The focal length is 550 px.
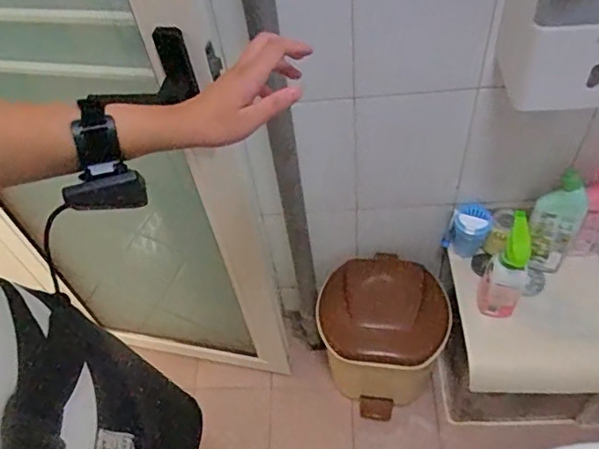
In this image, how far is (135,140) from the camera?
49.4 cm

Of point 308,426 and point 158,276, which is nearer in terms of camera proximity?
point 308,426

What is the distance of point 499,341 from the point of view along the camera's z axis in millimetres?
1104

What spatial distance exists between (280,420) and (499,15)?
100.7 cm

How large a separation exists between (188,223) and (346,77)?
919 millimetres

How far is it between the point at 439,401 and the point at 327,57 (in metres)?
0.865

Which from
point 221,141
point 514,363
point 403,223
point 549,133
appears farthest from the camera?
point 403,223

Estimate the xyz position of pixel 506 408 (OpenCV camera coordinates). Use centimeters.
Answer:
(47.0, 41.9, 127.3)

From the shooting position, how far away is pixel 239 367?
4.553ft

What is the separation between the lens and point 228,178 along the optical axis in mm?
854

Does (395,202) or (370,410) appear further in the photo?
(370,410)

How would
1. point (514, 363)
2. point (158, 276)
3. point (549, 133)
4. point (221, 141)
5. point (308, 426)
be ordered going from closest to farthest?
point (221, 141), point (549, 133), point (514, 363), point (308, 426), point (158, 276)

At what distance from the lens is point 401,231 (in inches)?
47.29

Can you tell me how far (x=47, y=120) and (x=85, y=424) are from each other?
0.252 meters

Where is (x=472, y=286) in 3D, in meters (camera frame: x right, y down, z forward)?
(0.354, 0.127, 1.140)

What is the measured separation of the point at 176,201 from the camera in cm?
168.7

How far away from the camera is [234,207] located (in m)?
0.924

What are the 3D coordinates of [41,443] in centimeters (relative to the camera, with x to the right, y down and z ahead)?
(-16.3, 13.8, 33.9)

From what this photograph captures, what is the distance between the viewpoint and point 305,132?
104.4cm

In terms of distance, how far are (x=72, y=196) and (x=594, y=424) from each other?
1223mm

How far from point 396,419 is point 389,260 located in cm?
39.0

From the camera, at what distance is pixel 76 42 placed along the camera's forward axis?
2.160ft
